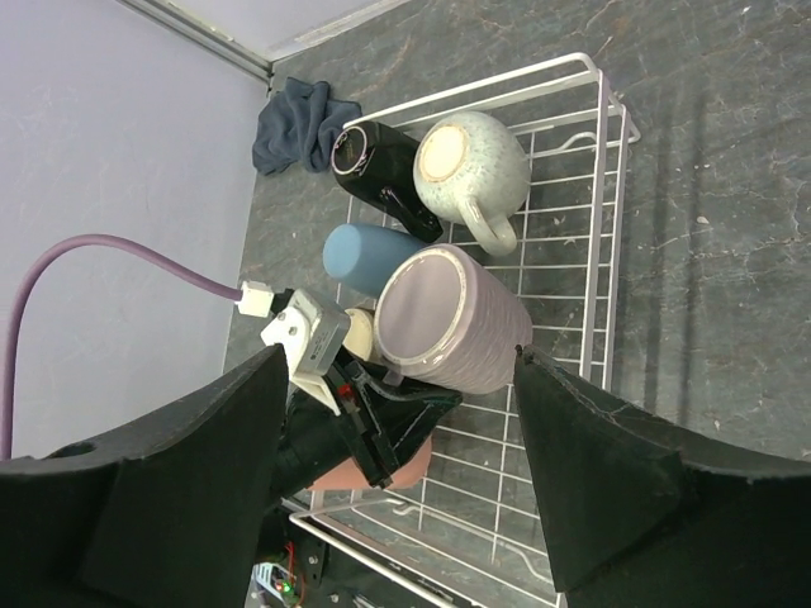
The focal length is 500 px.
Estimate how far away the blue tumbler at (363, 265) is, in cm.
47.0
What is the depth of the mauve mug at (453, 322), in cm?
34.4
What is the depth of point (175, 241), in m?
0.858
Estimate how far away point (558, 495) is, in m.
0.108
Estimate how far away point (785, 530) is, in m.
0.049
